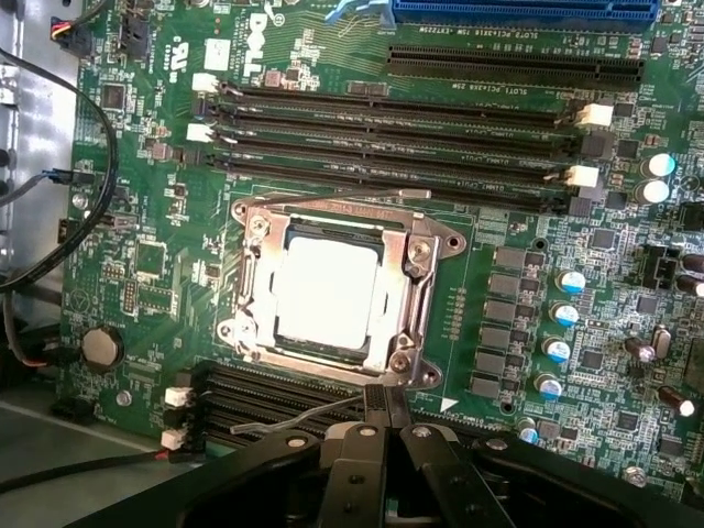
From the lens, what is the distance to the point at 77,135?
0.698 ft

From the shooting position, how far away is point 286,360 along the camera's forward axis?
0.638ft

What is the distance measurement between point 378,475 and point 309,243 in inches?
4.37

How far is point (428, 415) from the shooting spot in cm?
18.1

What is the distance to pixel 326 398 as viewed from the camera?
18.9 centimetres

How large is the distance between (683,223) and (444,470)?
13.4 centimetres

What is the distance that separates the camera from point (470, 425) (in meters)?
0.178

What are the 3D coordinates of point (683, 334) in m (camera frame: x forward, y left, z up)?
(0.158, -0.122, -0.024)

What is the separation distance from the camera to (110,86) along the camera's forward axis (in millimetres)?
206

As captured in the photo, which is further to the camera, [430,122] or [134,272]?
[134,272]

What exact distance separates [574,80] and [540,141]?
0.023 metres

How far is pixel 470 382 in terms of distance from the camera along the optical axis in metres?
0.175

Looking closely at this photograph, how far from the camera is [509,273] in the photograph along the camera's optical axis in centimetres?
16.8

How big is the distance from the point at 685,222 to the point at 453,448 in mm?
123

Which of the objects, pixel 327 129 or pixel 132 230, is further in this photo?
pixel 132 230

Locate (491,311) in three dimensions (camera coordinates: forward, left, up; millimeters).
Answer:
(166, -54, -17)

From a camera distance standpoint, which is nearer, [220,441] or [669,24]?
[669,24]

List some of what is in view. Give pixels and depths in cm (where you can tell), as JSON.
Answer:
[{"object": "motherboard", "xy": [144, 253], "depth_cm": 20.9}, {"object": "cpu", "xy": [325, 292], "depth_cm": 18.0}, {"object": "thin wire lever", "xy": [251, 427]}]
